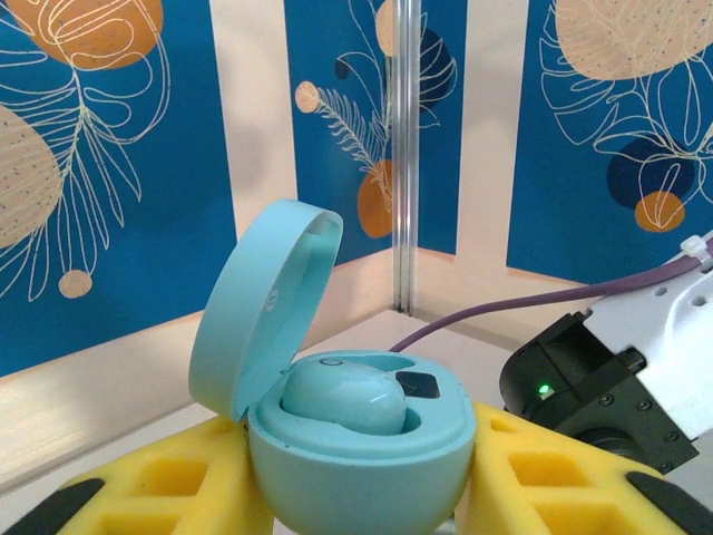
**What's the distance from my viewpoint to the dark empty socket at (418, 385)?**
8.6 cm

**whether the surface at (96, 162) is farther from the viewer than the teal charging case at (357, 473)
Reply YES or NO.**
YES

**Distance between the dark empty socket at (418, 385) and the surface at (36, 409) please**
62.6 cm

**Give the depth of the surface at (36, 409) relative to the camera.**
53.5 cm

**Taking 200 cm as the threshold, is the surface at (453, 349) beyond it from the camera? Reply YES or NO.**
NO

